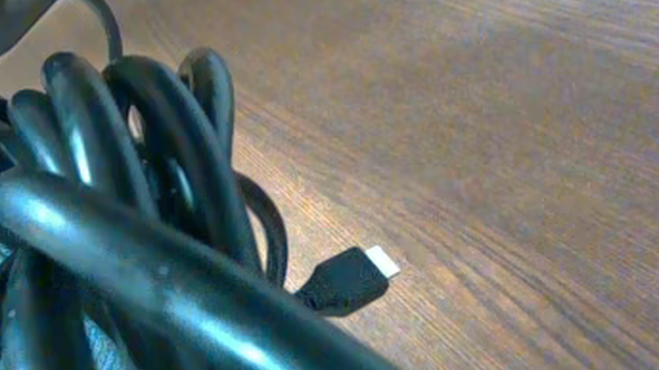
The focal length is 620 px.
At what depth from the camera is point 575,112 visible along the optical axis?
37.6 centimetres

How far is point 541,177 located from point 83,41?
1.969 feet

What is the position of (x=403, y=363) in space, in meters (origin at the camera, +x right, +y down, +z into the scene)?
(0.036, 0.091, 0.335)

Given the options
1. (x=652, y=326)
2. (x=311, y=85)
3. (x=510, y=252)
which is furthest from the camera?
(x=311, y=85)

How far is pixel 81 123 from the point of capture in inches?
3.18

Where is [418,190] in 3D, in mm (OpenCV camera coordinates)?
(52, 3, 393)

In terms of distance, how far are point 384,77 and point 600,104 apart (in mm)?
147

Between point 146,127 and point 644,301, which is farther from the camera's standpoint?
point 644,301

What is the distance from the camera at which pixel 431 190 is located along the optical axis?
0.388 metres

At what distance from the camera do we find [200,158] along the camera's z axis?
0.291 feet

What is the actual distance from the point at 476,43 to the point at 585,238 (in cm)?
16.8

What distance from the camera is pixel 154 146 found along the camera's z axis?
89 millimetres

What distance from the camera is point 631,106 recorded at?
1.190 ft

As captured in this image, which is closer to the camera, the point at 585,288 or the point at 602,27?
the point at 585,288

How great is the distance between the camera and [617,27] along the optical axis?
0.397 meters

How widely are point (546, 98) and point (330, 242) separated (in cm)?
15.5

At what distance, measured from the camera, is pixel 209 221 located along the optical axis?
84 millimetres

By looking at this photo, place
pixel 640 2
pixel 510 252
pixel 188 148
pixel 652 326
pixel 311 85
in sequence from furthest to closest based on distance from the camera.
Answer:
pixel 311 85
pixel 640 2
pixel 510 252
pixel 652 326
pixel 188 148

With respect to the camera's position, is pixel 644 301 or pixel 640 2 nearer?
pixel 644 301

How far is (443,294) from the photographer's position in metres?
0.347

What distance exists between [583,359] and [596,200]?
0.084 metres

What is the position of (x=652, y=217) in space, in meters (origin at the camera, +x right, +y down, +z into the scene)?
(0.151, 0.015, 0.324)

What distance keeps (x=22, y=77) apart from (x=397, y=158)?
590 millimetres
